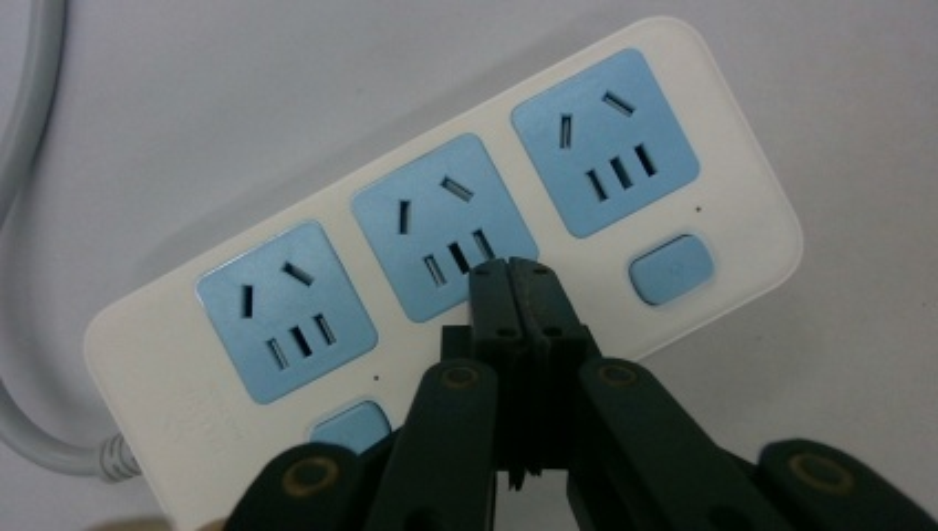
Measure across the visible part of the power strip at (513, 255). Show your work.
Actual size ≈ 16.5 cm
Edges: (138, 452), (749, 132)
Size in the image = √((749 − 138)² + (452 − 132)²) = 690 px
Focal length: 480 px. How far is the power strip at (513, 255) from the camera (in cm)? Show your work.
Distance = focal length × actual size ÷ size in the image = 480 × 16.5 ÷ 690 = 11.5 cm
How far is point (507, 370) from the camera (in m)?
0.076
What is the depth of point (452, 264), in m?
0.112
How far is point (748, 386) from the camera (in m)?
0.142
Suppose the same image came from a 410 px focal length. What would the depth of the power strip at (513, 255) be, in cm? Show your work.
Distance = focal length × actual size ÷ size in the image = 410 × 16.5 ÷ 690 = 9.8 cm
